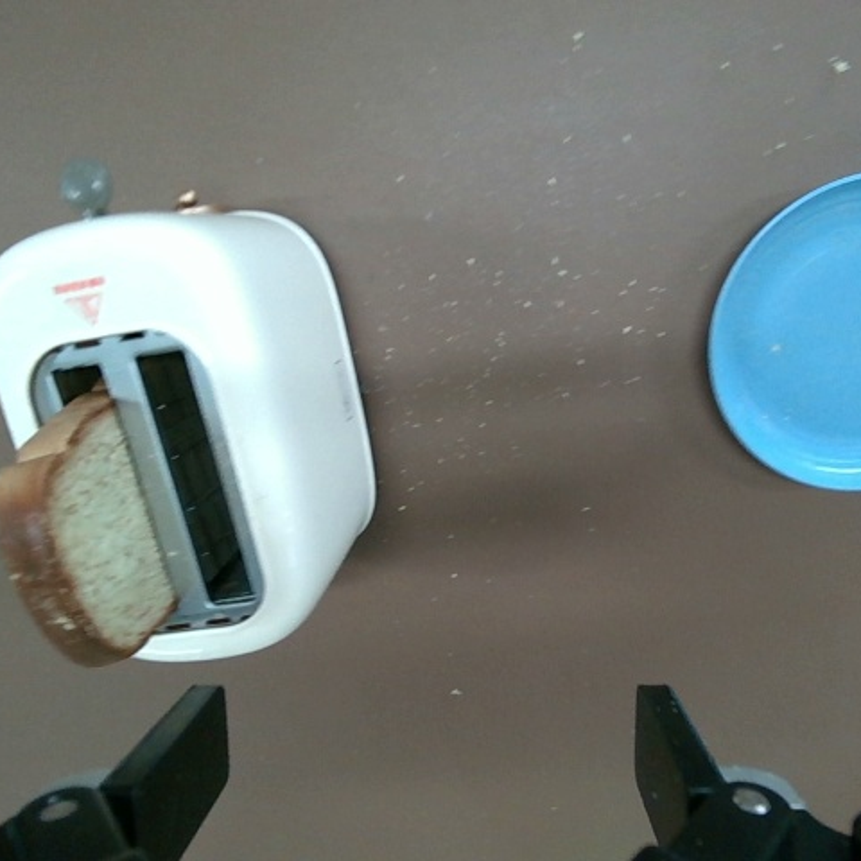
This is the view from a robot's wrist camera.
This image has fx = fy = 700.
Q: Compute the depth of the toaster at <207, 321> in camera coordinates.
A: 12.0 in
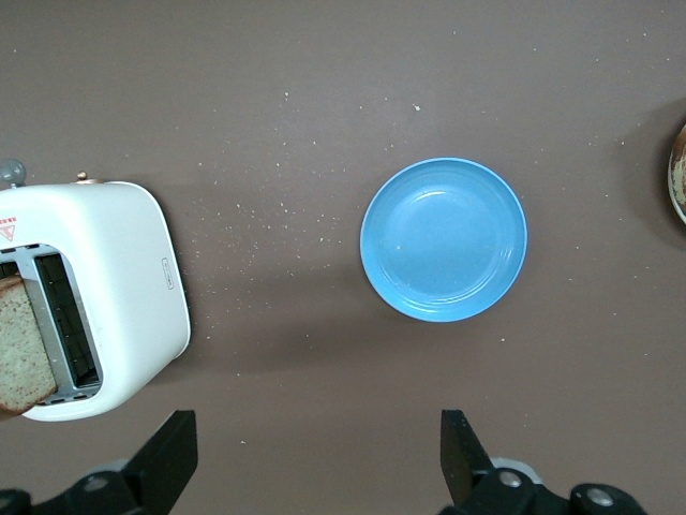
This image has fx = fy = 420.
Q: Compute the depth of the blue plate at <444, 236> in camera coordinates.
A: 20.1 in
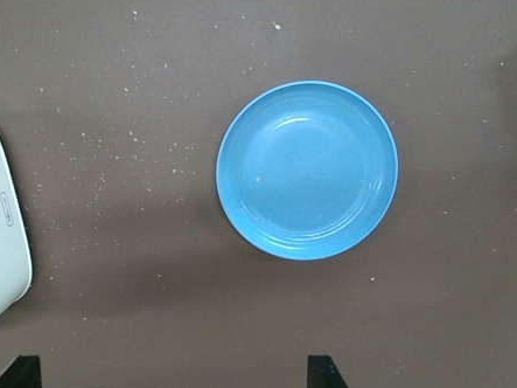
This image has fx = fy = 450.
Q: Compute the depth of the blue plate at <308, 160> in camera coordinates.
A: 20.0 in
